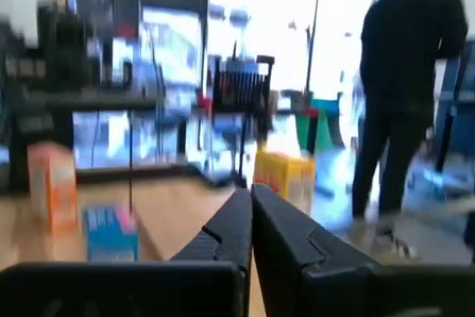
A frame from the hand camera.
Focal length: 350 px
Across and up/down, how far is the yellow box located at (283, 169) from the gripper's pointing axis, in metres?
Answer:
In the end effector's frame, pointing the fingers straight at the yellow box located at (283, 169) calls for a shift of 0.067 m to the right and 0.126 m down.
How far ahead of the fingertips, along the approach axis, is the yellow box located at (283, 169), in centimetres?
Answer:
The forward offset of the yellow box located at (283, 169) from the gripper's fingertips along the approach axis is 28.1 cm.
